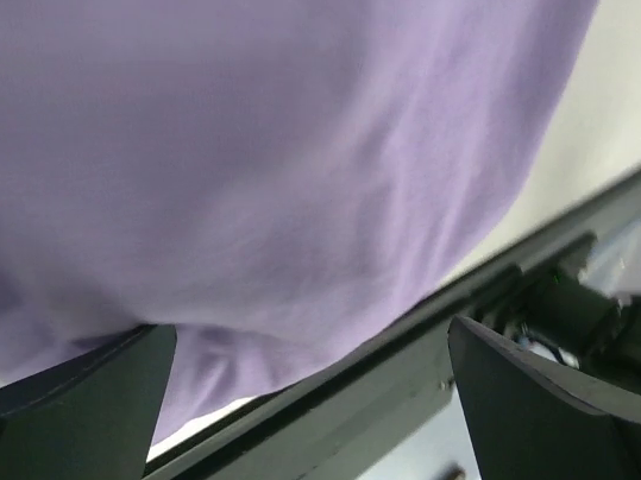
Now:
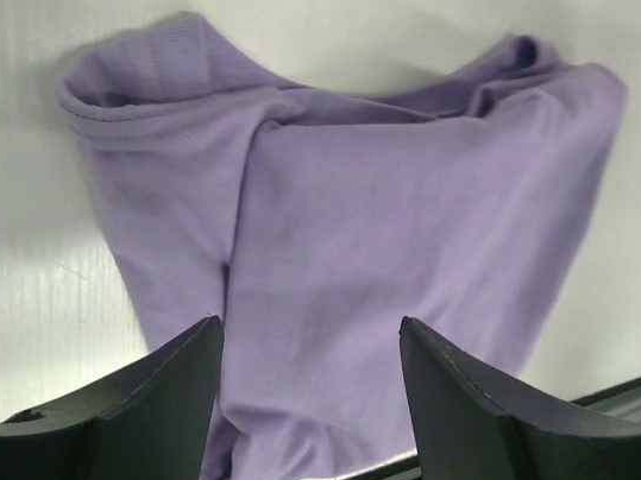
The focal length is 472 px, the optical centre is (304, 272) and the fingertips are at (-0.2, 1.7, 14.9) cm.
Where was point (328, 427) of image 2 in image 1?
[246, 333]
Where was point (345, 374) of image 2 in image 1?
[241, 260]
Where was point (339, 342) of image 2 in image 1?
[213, 215]
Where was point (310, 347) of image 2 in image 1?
[164, 232]
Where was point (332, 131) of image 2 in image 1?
out of view
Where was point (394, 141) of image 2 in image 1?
out of view
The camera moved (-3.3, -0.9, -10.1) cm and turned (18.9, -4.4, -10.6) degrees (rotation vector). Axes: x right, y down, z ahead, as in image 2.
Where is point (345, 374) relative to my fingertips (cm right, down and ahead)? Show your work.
In image 1: (241, 260)
Lens distortion: small
Without the rotation = (241, 260) rotated by (-18.9, 4.4, 10.6) degrees = (264, 410)
Parallax in x = 264 − 345 = -81 px
Pixels from centre = 264 − 304 = -40 px
Depth = (focal length × move right − pixels from centre × move ahead) / parallax = (472 × (-3.3) − (-40) × (-10.1)) / (-81) = (-1557.6 − 404) / (-81) = -1961.6 / (-81) = 24.2 cm
Right of the camera = (x − centre x) × depth / focal length = (345 − 304) × 24.2 / 472 = 2.1 cm
Down from the camera = (y − centre y) × depth / focal length = (374 − 272) × 24.2 / 472 = 5.2 cm
Offset = (right, down, depth) − fingertips = (2.1, 5.2, 24.2) − (-0.2, 1.7, 14.9) = (2.3, 3.5, 9.3) cm
Between the fingers? no
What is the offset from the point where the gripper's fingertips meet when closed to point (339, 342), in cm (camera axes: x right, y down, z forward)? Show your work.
In image 1: (213, 215)
Lens distortion: small
Without the rotation = (213, 215) rotated by (-18.9, 4.4, 10.6) degrees = (247, 359)
Parallax in x = 247 − 339 = -92 px
Pixels from centre = 247 − 304 = -57 px
Depth = (focal length × move right − pixels from centre × move ahead) / parallax = (472 × (-3.3) − (-57) × (-10.1)) / (-92) = (-1557.6 − 575.7) / (-92) = -2133.3 / (-92) = 23.2 cm
Right of the camera = (x − centre x) × depth / focal length = (339 − 304) × 23.2 / 472 = 1.7 cm
Down from the camera = (y − centre y) × depth / focal length = (342 − 272) × 23.2 / 472 = 3.4 cm
Offset = (right, down, depth) − fingertips = (1.7, 3.4, 23.2) − (-0.2, 1.7, 14.9) = (1.9, 1.7, 8.3) cm
Between the fingers? no
